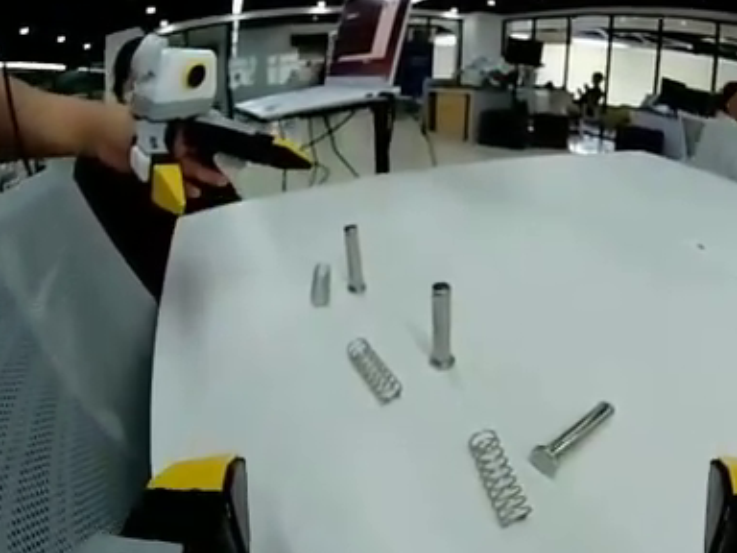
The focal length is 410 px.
Check if the spot at x=187, y=402 is closer to camera than the spot at x=194, y=137.
(A) No
(B) Yes

B

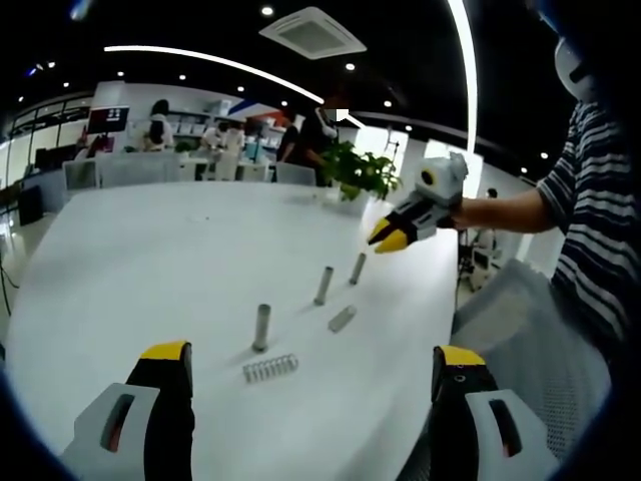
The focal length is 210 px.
Check if the spot at x=364, y=356 is closer to camera than the spot at x=362, y=411.
(A) Yes
(B) No

B

